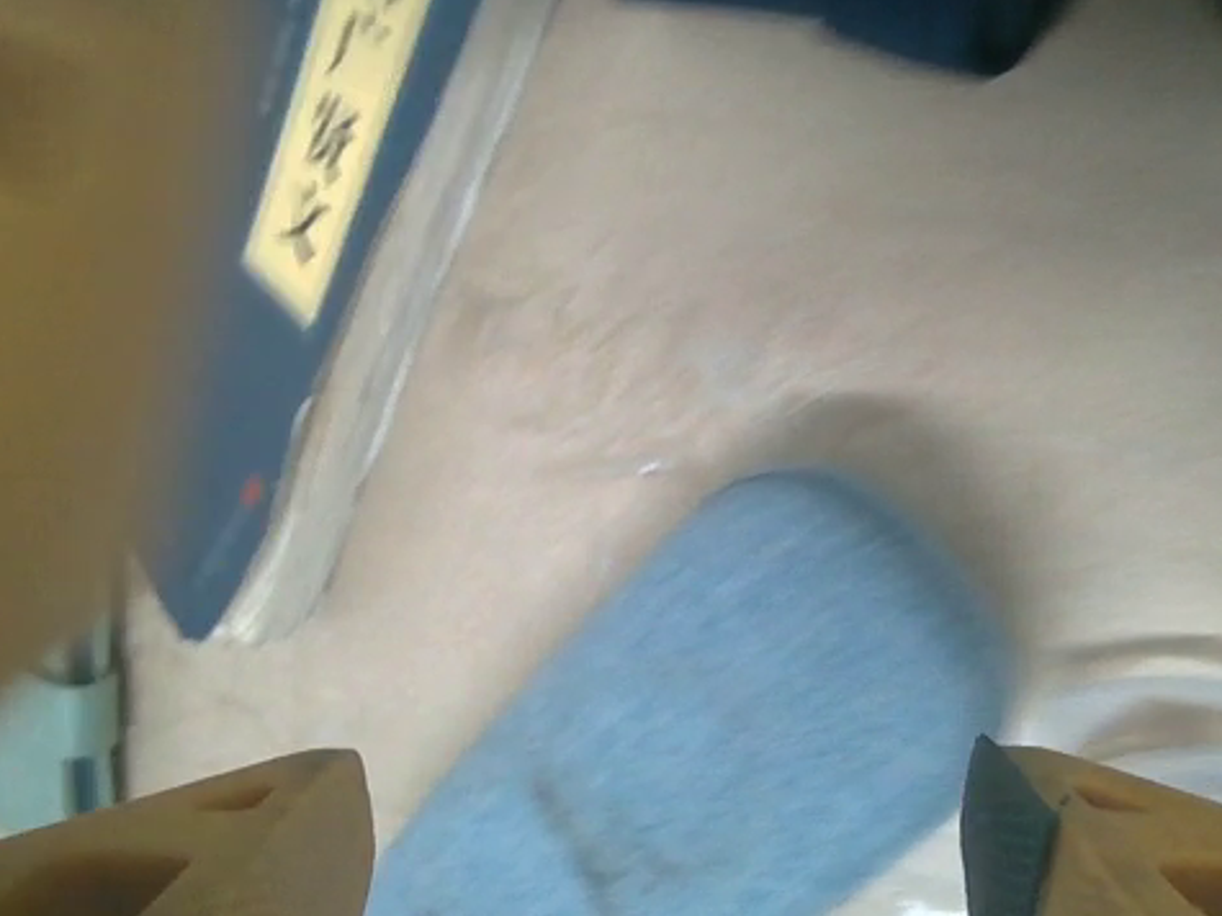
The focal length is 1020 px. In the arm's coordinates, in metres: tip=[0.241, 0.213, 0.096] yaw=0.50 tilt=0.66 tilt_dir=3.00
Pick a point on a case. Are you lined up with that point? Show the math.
Case: pixel (672, 824)
Spot straight below the gripper: (889, 642)
Error right in the picture ≈ -0.033 m
Error up in the picture ≈ -0.032 m
Picture right, in the arm's axes = (cos(yaw), sin(yaw)) = (cos(0.50), sin(0.50)) = (0.878, 0.479)
Picture up, in the arm's axes = (-sin(yaw), cos(yaw)) = (-0.479, 0.878)
Move = error right × picture right + error up × picture up = -0.033 × (0.878, 0.479) + (-0.032) × (-0.479, 0.878) = (-0.014, -0.044) m
Target = tip + move = (0.241, 0.213) + (-0.014, -0.044) = (0.227, 0.169) m
Distance to move = √((-0.014)² + (-0.044)²) = 0.046 m
Lined up (within 0.02 m)? 0.046 ≥ 0.02, so no
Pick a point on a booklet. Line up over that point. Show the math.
Booklet: pixel (338, 155)
Spot straight below the gripper: (889, 642)
Error right in the picture ≈ -0.123 m
Error up in the picture ≈ 0.080 m
Picture right, in the arm's axes = (cos(yaw), sin(yaw)) = (cos(0.50), sin(0.50)) = (0.878, 0.479)
Picture up, in the arm's axes = (-sin(yaw), cos(yaw)) = (-0.479, 0.878)
Move = error right × picture right + error up × picture up = -0.123 × (0.878, 0.479) + 0.080 × (-0.479, 0.878) = (-0.146, 0.011) m
Target = tip + move = (0.241, 0.213) + (-0.146, 0.011) = (0.095, 0.224) m
Distance to move = √((-0.146)² + 0.011²) = 0.146 m
Already lined up (within 0.02 m)? 0.146 ≥ 0.02, so no
